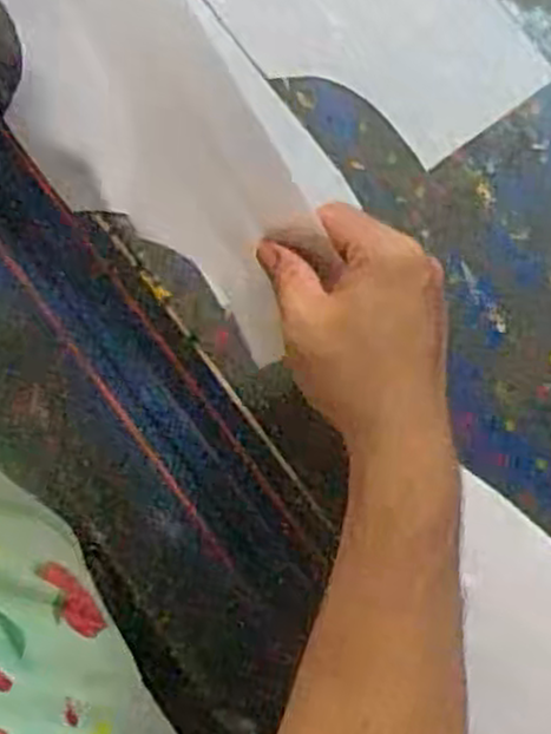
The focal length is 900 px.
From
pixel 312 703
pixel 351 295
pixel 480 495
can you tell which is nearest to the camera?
pixel 312 703

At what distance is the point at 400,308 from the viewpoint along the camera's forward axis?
422 millimetres

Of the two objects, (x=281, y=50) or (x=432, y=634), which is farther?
(x=281, y=50)

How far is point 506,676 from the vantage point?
0.55 metres

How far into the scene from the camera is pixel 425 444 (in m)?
0.42

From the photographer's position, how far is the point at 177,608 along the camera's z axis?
0.57 meters

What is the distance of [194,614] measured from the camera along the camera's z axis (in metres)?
0.57

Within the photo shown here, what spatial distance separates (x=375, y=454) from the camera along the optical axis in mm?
418

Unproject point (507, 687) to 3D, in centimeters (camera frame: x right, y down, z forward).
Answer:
(14.0, 19.2, 54.9)

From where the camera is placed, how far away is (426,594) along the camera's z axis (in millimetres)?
399

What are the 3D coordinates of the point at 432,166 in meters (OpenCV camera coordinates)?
(0.103, -0.132, 0.581)

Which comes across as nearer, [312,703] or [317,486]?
[312,703]

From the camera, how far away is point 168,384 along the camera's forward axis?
1.899ft

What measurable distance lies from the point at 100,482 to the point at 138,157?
0.21 m

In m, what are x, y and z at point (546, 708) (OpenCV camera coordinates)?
(0.161, 0.202, 0.543)

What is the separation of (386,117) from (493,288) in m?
0.14

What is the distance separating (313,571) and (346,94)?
308 mm

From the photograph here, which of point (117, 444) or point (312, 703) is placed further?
point (117, 444)

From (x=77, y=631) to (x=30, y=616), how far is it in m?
0.04

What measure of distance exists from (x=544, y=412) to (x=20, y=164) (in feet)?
1.25

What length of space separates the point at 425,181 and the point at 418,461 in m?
0.23

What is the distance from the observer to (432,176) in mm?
580

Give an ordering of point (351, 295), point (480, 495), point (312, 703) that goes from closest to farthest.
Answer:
point (312, 703) < point (351, 295) < point (480, 495)
